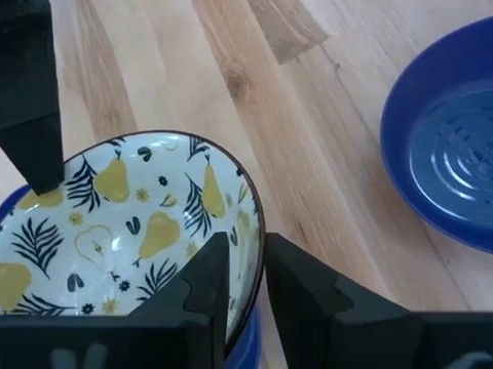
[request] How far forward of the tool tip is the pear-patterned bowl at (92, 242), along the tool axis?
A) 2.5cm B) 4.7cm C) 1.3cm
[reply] B)
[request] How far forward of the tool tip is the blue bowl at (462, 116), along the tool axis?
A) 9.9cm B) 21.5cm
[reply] A)
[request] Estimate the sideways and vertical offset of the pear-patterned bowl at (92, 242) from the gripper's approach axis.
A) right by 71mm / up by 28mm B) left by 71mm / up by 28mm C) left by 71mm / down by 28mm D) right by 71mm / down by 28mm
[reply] C)
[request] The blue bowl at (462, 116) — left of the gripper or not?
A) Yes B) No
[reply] B)
